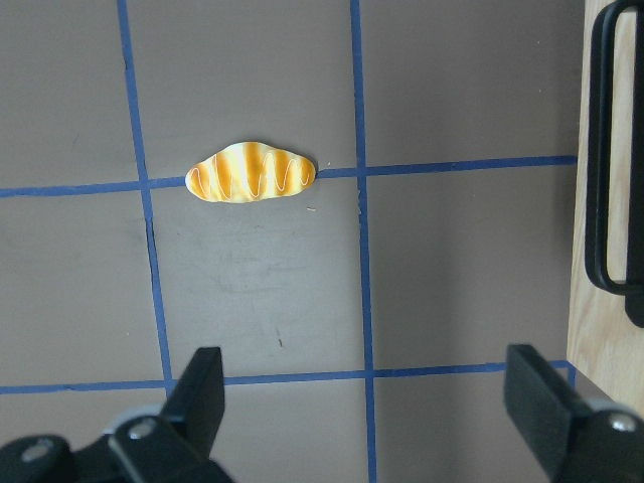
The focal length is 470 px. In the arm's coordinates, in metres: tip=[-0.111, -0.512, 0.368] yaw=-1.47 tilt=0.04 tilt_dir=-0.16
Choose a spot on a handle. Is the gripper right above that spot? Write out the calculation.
Handle: at (602, 44)
Where the gripper would land: (344, 220)
Error right in the picture ≈ 0.173 m
Error up in the picture ≈ 0.139 m
Picture right, in the arm's axes = (cos(yaw), sin(yaw)) = (cos(-1.47), sin(-1.47)) = (0.101, -0.995)
Picture up, in the arm's axes = (-sin(yaw), cos(yaw)) = (0.995, 0.101)
Move = error right * picture right + error up * picture up = 0.173 * (0.101, -0.995) + 0.139 * (0.995, 0.101) = (0.156, -0.158) m
Goal = tip + move = (-0.111, -0.512) + (0.156, -0.158) = (0.045, -0.670) m
Distance to move = sqrt(0.156^2 + (-0.158)^2) = 0.222 m
Lined up (within 0.02 m)? 0.222 >= 0.02, so no
